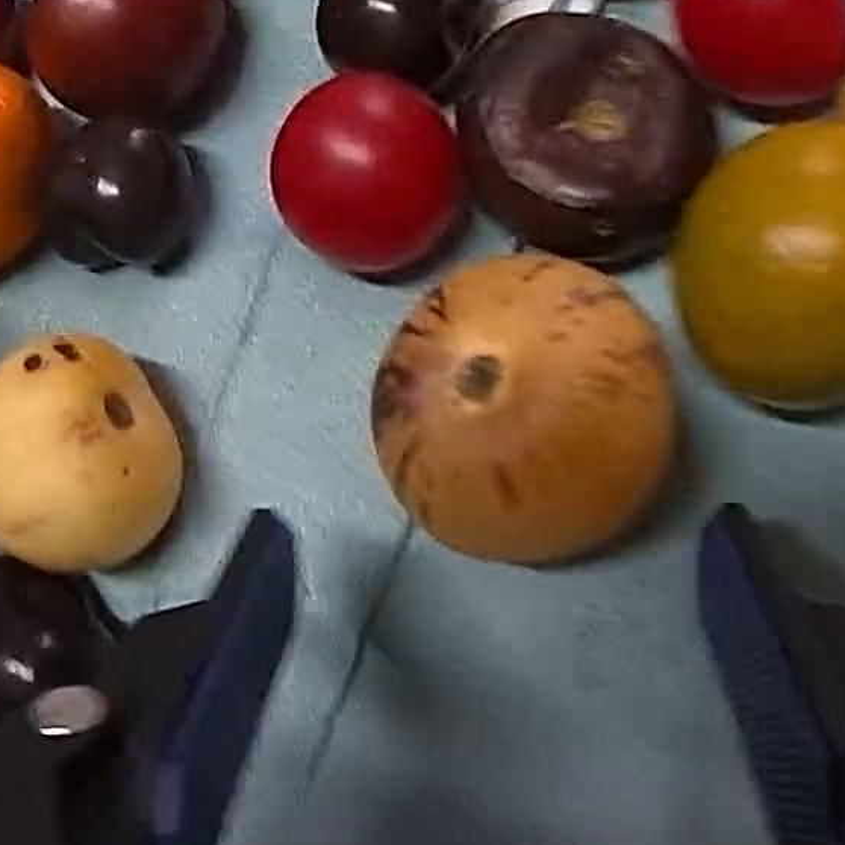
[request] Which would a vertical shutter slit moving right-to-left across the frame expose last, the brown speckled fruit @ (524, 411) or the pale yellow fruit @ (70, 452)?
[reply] The pale yellow fruit
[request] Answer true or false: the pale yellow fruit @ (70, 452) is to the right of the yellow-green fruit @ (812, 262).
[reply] False
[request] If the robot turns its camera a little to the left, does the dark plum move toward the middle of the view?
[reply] Yes
